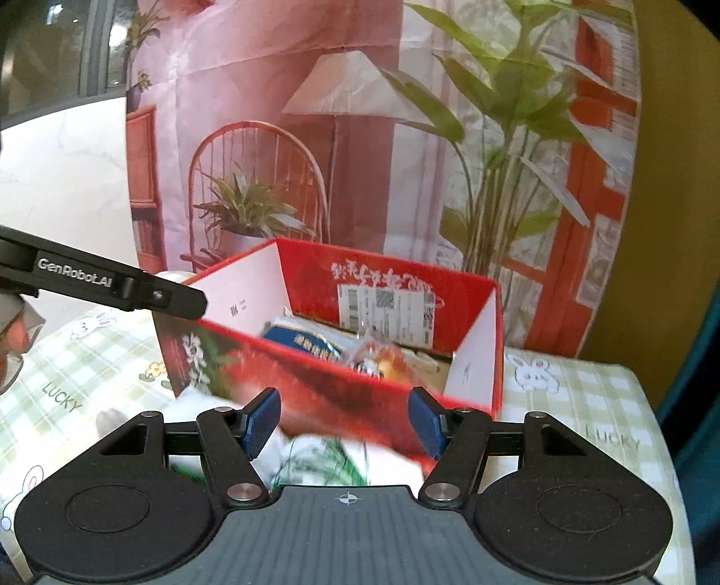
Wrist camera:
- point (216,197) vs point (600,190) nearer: Point (600,190)
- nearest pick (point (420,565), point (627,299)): Point (420,565)
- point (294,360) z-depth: 23.0 centimetres
